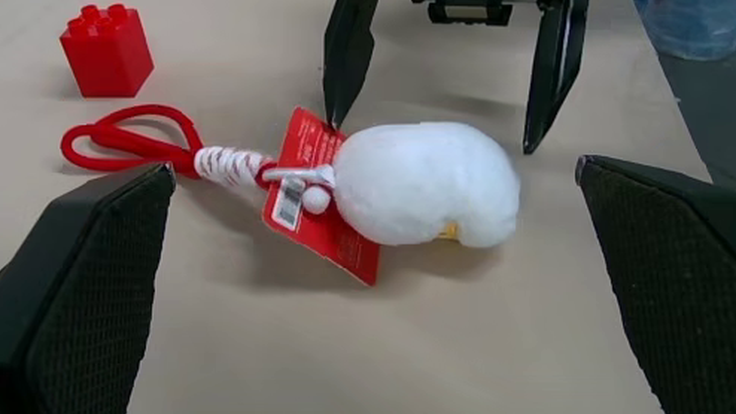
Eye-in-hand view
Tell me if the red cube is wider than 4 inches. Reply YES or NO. NO
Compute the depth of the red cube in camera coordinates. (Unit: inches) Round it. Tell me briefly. The red cube sits about 12 inches away.
